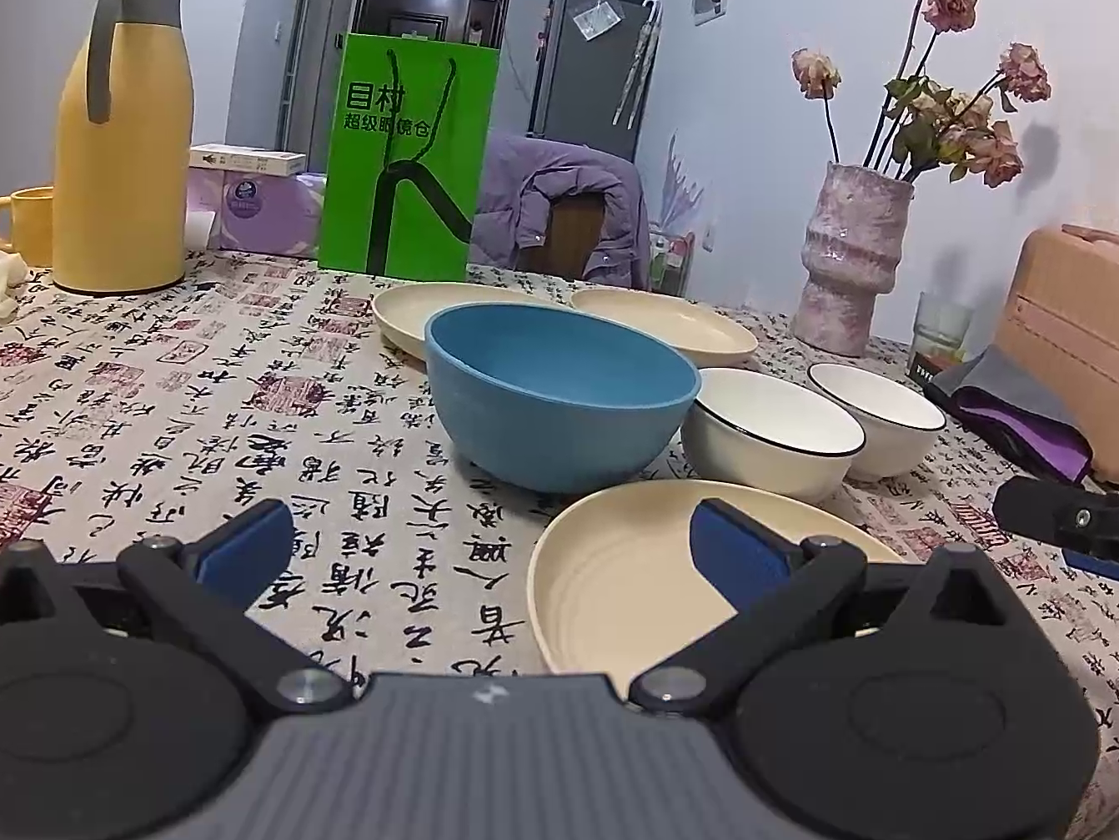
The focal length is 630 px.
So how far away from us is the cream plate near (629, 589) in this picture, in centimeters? Estimated at 26.0 centimeters.
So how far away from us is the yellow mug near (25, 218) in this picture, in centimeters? Estimated at 53.0 centimeters.
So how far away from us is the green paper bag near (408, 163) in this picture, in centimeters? Estimated at 67.8 centimeters.
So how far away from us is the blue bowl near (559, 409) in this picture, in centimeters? Estimated at 27.0 centimeters.
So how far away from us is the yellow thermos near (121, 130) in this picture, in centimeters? Estimated at 45.8 centimeters.
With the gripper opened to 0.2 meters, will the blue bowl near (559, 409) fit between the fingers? yes
